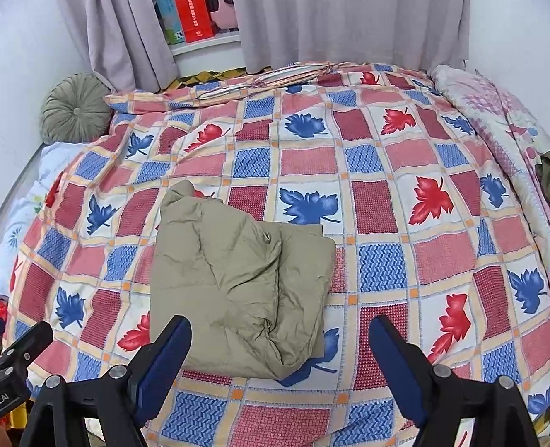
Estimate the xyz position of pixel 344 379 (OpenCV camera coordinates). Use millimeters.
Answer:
(115, 252, 349)

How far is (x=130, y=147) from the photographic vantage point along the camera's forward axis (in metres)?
0.761

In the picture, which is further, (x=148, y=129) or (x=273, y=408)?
(x=148, y=129)

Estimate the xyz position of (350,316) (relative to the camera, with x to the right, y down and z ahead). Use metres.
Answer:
(0.136, 0.163, 0.419)

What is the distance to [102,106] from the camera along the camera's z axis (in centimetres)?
84.3

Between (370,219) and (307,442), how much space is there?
453 millimetres

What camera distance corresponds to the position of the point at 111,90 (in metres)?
0.856

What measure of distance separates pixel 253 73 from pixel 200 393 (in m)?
1.162

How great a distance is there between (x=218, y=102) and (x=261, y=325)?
79.0 centimetres

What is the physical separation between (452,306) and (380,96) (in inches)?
28.18

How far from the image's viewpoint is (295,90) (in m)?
0.821

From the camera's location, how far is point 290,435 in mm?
292

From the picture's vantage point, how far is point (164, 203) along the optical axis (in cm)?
49.9

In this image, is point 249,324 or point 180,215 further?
point 180,215

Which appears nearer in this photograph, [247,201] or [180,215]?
[180,215]

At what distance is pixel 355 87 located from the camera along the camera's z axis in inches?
31.42

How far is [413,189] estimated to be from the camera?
1.798ft
